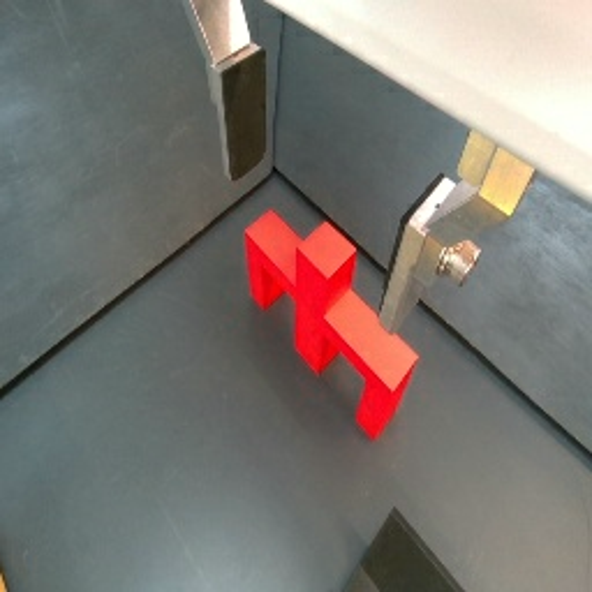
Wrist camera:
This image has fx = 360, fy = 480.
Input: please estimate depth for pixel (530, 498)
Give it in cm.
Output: About 27.3 centimetres.
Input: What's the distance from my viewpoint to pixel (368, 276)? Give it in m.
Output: About 0.374 metres.
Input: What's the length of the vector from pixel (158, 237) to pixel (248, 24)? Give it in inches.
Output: About 8.2 inches.
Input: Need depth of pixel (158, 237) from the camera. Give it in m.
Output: About 0.367 metres.
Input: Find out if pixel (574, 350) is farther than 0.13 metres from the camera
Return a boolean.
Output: True
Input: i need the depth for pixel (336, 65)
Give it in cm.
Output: About 39.0 centimetres.
